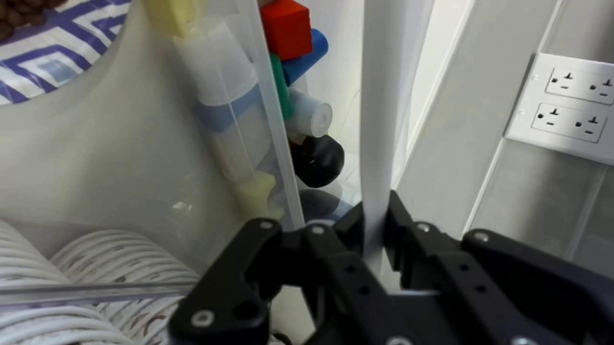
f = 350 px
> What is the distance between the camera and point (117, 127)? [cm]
22.9
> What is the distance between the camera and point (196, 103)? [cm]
25.8
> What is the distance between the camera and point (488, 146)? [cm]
42.8
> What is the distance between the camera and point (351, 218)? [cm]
14.0
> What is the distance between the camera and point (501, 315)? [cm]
7.7
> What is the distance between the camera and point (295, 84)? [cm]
37.2
